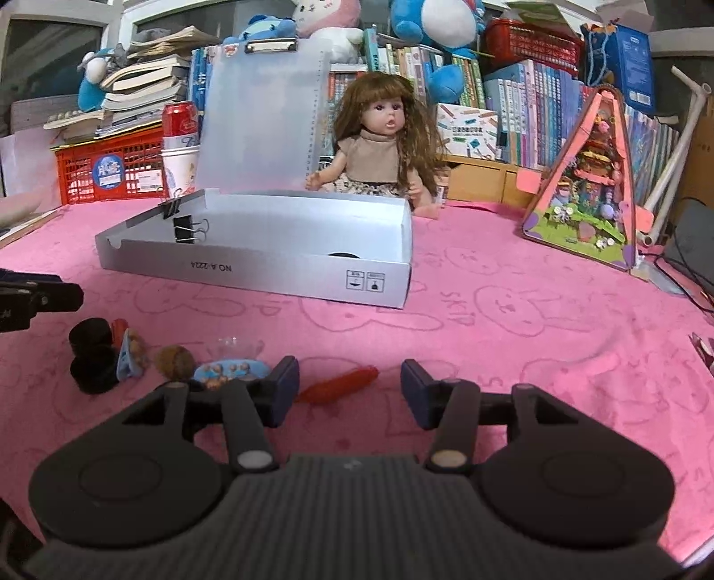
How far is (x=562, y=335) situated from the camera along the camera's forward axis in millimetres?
217

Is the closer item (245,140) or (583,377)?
(583,377)

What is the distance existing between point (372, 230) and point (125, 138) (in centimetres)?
54.9

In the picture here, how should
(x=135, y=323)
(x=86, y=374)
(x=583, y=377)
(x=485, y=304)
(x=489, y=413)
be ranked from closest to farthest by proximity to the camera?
(x=489, y=413)
(x=86, y=374)
(x=583, y=377)
(x=135, y=323)
(x=485, y=304)

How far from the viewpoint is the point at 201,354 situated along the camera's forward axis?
180 mm

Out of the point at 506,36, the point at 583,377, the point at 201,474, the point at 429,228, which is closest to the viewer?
the point at 201,474

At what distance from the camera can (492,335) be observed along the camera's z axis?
0.217m

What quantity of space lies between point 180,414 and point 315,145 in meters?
0.510

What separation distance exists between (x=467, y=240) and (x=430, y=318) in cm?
20.6

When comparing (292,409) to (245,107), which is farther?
(245,107)

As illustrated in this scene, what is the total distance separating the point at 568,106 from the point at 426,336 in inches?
25.42

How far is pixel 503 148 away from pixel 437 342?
50.0 cm

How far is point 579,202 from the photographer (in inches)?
14.83

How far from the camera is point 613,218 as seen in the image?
1.151 ft

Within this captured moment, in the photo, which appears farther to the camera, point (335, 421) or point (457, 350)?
point (457, 350)

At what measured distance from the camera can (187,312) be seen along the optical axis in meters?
0.218

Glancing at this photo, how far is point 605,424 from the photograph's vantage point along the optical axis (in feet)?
0.440

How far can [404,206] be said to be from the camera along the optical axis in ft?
1.398

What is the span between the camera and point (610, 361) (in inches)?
7.26

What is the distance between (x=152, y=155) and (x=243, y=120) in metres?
0.212

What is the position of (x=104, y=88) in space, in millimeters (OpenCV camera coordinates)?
(-551, -433, 479)

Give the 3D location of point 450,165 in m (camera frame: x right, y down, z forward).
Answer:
(0.178, -0.218, 0.565)

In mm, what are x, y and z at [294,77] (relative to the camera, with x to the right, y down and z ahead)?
(-103, -360, 491)
